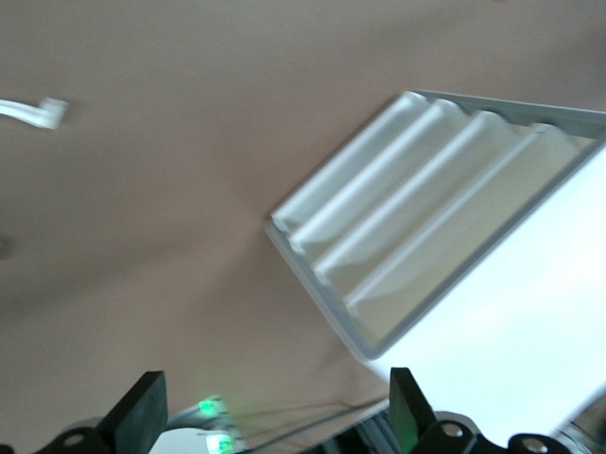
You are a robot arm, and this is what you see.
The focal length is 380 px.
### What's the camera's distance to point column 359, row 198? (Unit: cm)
roughly 46.1 centimetres

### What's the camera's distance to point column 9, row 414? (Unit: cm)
roughly 49.2 centimetres

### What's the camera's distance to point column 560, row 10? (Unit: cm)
roughly 55.7 centimetres

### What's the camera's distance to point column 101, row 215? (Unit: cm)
roughly 43.9 centimetres

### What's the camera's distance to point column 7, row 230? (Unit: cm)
roughly 41.0 centimetres

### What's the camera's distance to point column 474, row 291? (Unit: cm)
roughly 29.5 centimetres

